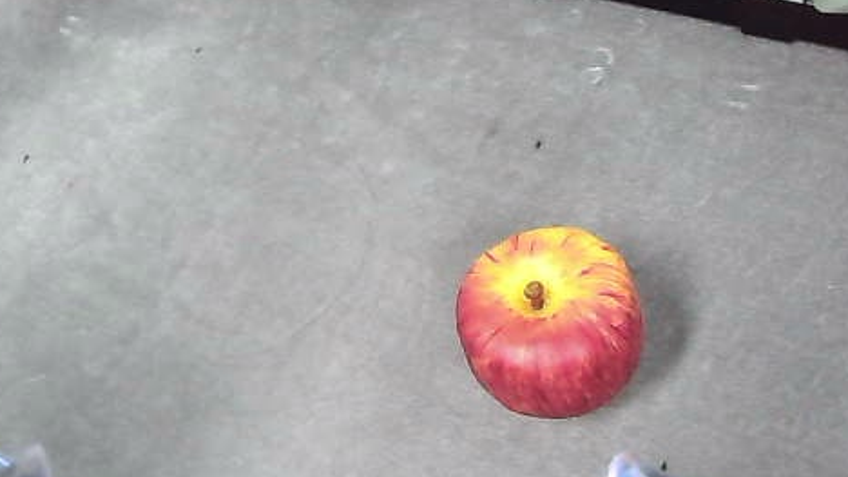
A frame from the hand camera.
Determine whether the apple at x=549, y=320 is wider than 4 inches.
Nope
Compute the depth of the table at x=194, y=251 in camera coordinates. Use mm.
434 millimetres
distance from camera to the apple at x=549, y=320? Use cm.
29.8 centimetres
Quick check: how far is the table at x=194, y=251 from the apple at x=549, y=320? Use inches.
8.2 inches
